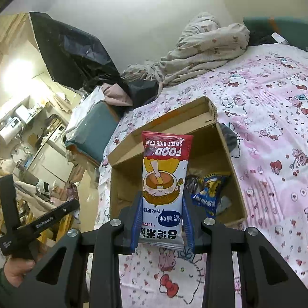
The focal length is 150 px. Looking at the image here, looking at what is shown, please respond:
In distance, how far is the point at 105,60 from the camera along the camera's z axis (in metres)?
0.967

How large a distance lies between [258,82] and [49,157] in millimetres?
2956

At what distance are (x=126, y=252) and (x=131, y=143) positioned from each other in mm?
448

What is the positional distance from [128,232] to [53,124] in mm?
3233

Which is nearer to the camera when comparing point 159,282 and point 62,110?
point 159,282

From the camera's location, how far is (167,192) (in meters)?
0.103

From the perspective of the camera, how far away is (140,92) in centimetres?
93.0

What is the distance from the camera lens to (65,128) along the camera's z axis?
2.642 meters

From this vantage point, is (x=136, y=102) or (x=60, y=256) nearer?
(x=60, y=256)

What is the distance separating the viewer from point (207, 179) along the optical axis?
0.273 metres

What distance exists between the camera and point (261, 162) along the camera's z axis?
0.259 meters

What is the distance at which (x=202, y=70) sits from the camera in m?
0.770

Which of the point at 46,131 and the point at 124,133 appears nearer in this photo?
the point at 124,133

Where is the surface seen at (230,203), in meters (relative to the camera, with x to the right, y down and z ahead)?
(0.156, 0.102, 0.259)

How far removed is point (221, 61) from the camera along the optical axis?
72.0cm

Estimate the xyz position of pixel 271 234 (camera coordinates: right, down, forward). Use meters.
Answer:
(0.206, 0.143, 0.165)

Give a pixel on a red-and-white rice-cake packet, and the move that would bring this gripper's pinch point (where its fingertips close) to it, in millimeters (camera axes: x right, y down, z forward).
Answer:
[164, 180], offset (0, -21, -24)

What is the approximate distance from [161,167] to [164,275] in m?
0.287
